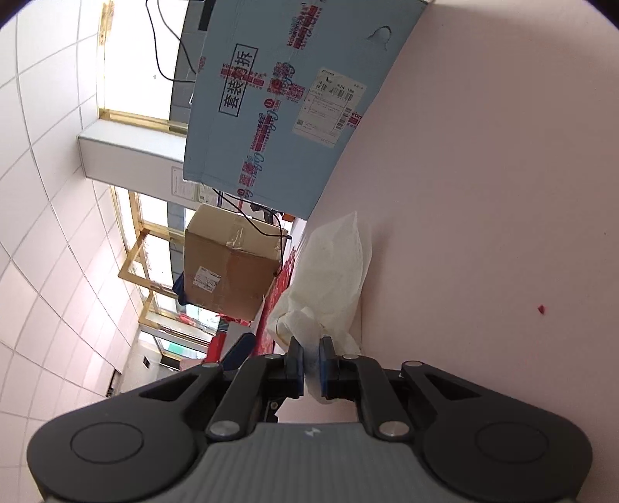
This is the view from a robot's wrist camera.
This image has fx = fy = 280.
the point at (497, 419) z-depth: 5.1cm
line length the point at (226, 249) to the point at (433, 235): 68.3cm
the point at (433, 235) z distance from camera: 15.1cm
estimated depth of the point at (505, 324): 8.6cm
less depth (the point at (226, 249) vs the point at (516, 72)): the point at (516, 72)
